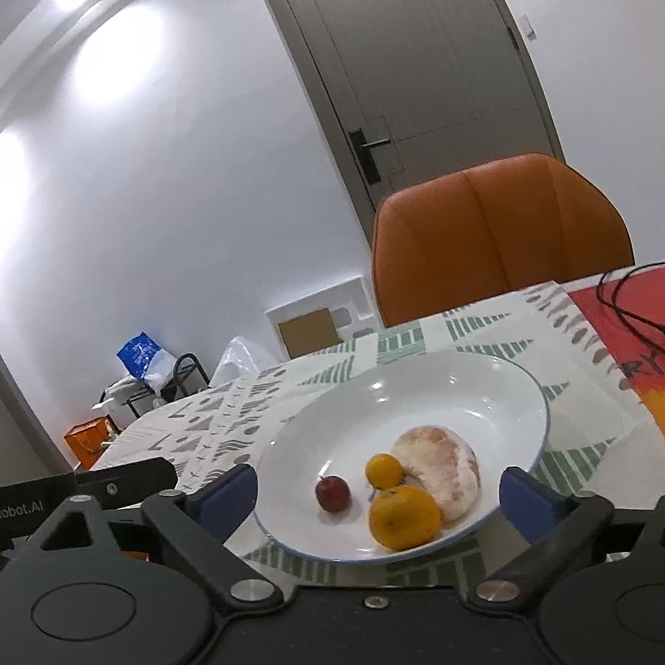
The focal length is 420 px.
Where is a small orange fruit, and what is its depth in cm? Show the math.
Pixel: (406, 517)
Edges: (369, 530), (437, 505)
Size in pixels = √((437 - 369)² + (530 - 505)²) = 72 px
Physical size ≈ 3.9 cm
Distance = focal length × physical size / size in pixels = 420 × 3.9 / 72 = 22.8 cm
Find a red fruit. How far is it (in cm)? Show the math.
Pixel: (331, 491)
Edges: (324, 477), (341, 510)
Size in pixels = √((341 - 324)² + (510 - 477)²) = 37 px
Physical size ≈ 2.5 cm
Distance = focal length × physical size / size in pixels = 420 × 2.5 / 37 = 28.4 cm
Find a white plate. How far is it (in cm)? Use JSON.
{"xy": [483, 398], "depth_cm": 30.2}
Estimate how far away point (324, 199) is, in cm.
159.8
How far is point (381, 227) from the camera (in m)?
0.71
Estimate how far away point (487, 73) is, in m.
1.30
